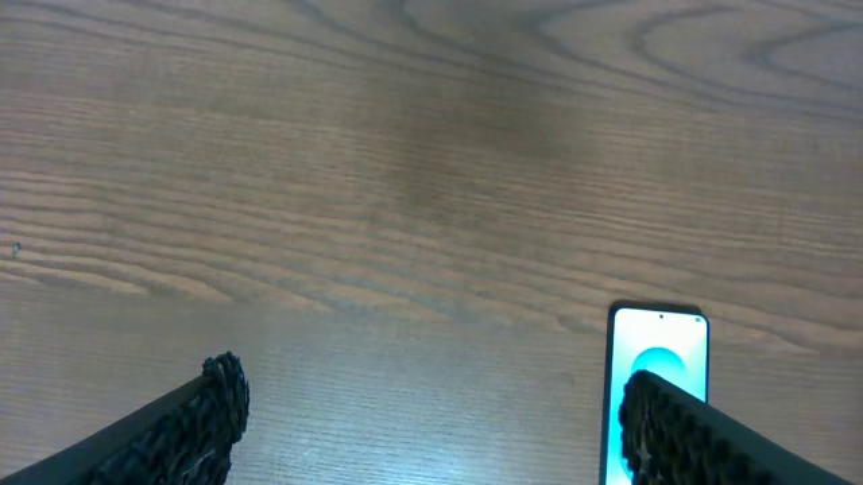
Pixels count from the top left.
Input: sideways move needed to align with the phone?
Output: right: 16.7 centimeters
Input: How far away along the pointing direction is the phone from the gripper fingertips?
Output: ~18.9 centimeters
